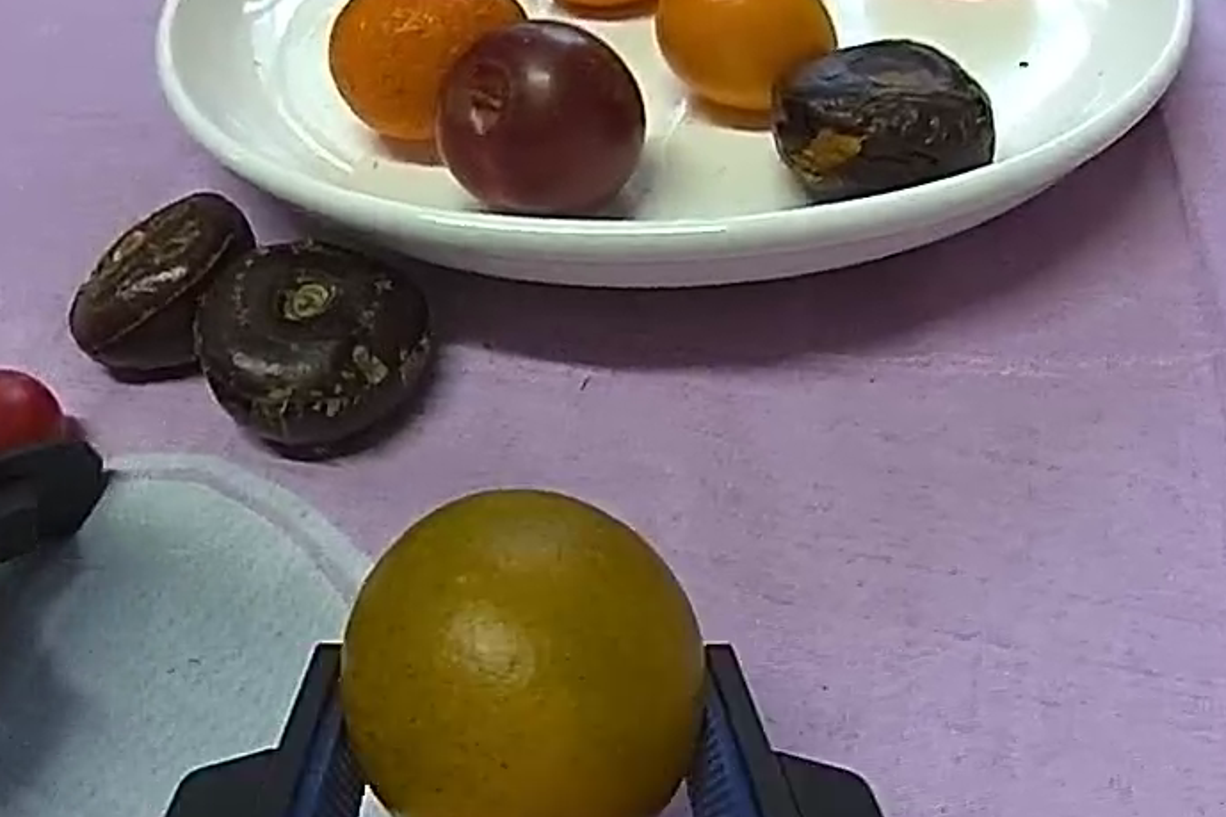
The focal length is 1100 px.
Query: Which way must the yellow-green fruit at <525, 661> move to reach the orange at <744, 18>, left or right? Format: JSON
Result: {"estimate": "right"}
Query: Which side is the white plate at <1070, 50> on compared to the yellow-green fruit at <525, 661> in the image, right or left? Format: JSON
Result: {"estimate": "right"}
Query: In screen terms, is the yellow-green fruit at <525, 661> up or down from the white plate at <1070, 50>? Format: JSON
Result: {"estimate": "down"}
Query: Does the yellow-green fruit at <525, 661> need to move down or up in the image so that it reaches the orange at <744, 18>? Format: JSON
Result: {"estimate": "up"}
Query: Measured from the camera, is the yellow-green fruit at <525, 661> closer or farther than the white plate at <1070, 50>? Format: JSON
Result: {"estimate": "closer"}
